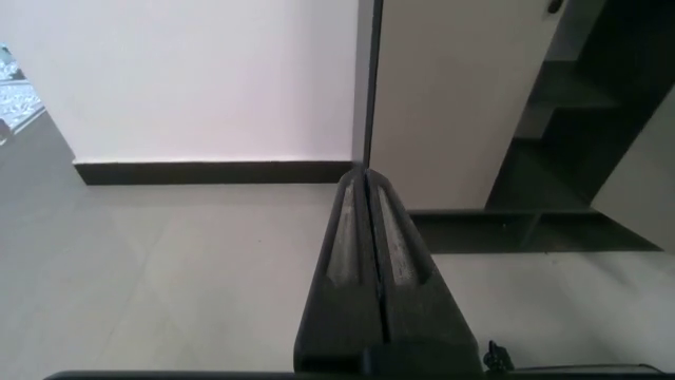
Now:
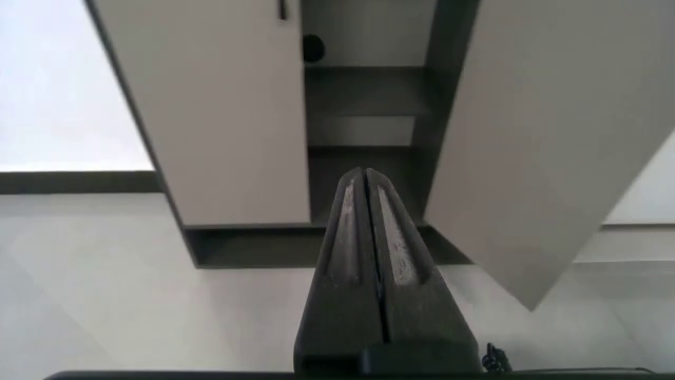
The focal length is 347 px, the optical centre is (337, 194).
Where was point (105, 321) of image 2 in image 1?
[105, 300]
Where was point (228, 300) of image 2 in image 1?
[216, 279]
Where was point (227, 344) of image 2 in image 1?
[215, 317]
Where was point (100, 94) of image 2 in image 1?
[95, 96]
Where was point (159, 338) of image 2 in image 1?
[154, 313]
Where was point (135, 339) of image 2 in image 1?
[132, 315]
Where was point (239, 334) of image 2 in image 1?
[227, 308]
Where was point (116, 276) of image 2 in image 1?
[114, 261]
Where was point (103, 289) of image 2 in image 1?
[102, 273]
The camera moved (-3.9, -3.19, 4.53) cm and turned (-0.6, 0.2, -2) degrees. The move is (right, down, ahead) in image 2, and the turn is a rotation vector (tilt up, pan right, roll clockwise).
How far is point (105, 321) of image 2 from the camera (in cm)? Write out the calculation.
Same point in image 1: (105, 300)
Lens distortion: small
Without the rotation = (105, 300) rotated by (0.6, -0.2, 2) degrees = (100, 288)
Parallax in y = 288 − 321 = -33 px
Pixels from centre = 288 − 194 = 94 px
Depth = (focal length × move down − pixels from centre × move ahead) / parallax = (347 × (-3.19) − 94 × 4.53) / (-33) = (-1106.93 − 425.82) / (-33) = -1532.75 / (-33) = 46.4 cm
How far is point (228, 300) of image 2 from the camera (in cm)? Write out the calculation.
Same point in image 1: (216, 279)
Lens distortion: small
Without the rotation = (216, 279) rotated by (0.6, -0.2, 2) degrees = (212, 271)
Parallax in y = 271 − 300 = -29 px
Pixels from centre = 271 − 194 = 77 px
Depth = (focal length × move down − pixels from centre × move ahead) / parallax = (347 × (-3.19) − 77 × 4.53) / (-29) = (-1106.93 − 348.81) / (-29) = -1455.74 / (-29) = 50.2 cm
